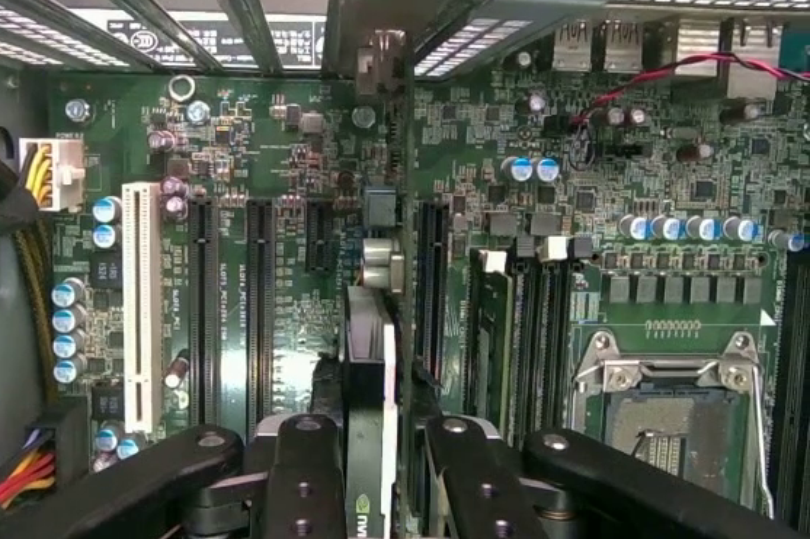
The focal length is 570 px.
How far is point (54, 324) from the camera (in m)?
0.198
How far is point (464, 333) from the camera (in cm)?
21.2
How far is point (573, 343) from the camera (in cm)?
21.5
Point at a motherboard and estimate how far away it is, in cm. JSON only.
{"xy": [588, 284], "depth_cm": 21.4}
